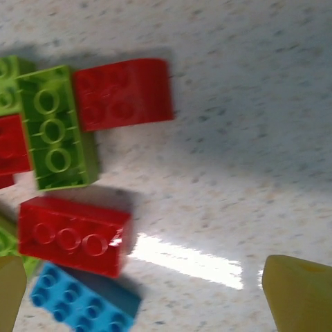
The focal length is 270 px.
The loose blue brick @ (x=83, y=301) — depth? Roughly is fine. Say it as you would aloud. Sixteen centimetres
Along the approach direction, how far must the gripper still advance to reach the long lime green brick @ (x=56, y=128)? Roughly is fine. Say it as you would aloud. Eight centimetres
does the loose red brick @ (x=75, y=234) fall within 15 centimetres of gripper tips Yes
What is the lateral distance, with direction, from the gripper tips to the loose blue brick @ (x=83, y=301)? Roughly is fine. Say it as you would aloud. Four centimetres left
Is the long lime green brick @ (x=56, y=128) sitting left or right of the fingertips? Left
